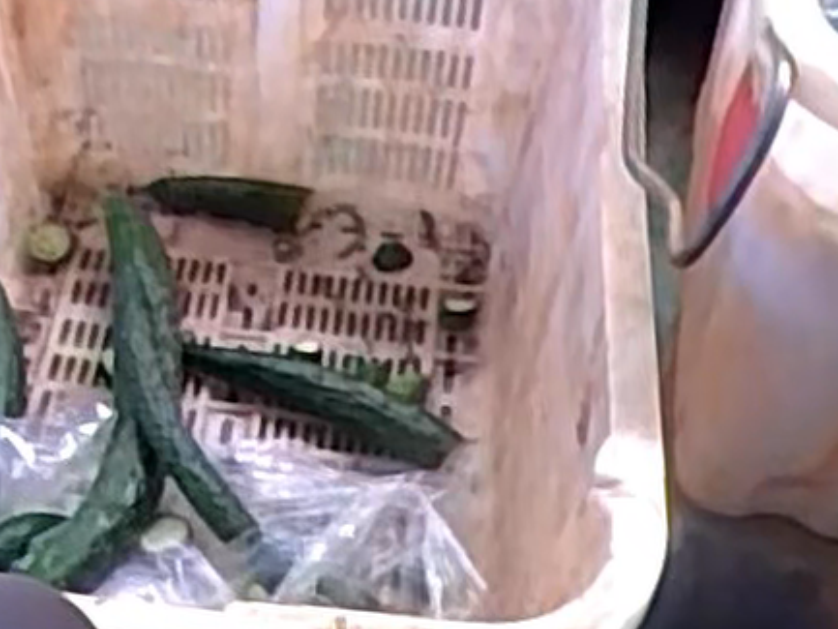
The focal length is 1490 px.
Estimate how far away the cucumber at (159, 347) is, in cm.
108.8
